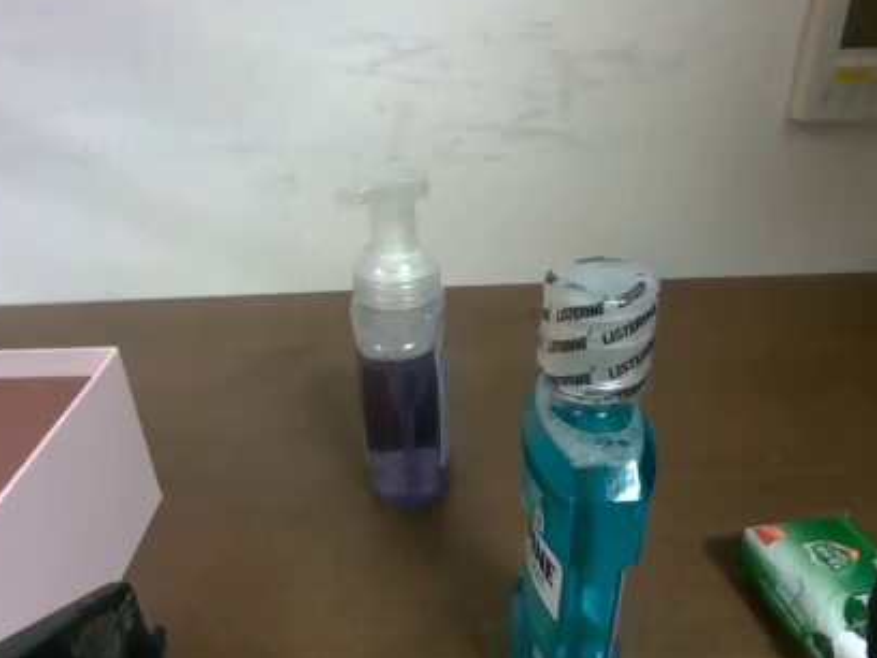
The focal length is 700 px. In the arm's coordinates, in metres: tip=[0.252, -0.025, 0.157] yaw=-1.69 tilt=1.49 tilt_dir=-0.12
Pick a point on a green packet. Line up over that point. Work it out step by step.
Green packet: pixel (811, 560)
Going straight down, the gripper lands: below the image
Offset right in the image ≈ 0.140 m
Offset up in the image ≈ 0.152 m
Image right, in the arm's axes = (cos(yaw), sin(yaw)) = (cos(-1.69), sin(-1.69)) = (-0.119, -0.993)
Image up, in the arm's axes = (-sin(yaw), cos(yaw)) = (0.993, -0.119)
Move = offset right · image right + offset up · image up = 0.140 · (-0.119, -0.993) + 0.152 · (0.993, -0.119) = (0.134, -0.157) m
New position = tip + move = (0.252, -0.025) + (0.134, -0.157) = (0.386, -0.182) m
Length of the move = √(0.134² + (-0.157)²) = 0.206 m
Lined up to begin with (within 0.02 m)? 0.206 ≥ 0.02, so no
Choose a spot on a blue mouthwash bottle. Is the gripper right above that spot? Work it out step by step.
Blue mouthwash bottle: pixel (585, 431)
Going straight down, the gripper lands: below the image
Offset right in the image ≈ 0.028 m
Offset up in the image ≈ 0.091 m
Image right, in the arm's axes = (cos(yaw), sin(yaw)) = (cos(-1.69), sin(-1.69)) = (-0.119, -0.993)
Image up, in the arm's axes = (-sin(yaw), cos(yaw)) = (0.993, -0.119)
Move = offset right · image right + offset up · image up = 0.028 · (-0.119, -0.993) + 0.091 · (0.993, -0.119) = (0.087, -0.039) m
New position = tip + move = (0.252, -0.025) + (0.087, -0.039) = (0.339, -0.064) m
Length of the move = √(0.087² + (-0.039)²) = 0.095 m
Lined up (within 0.02 m)? 0.095 ≥ 0.02, so no
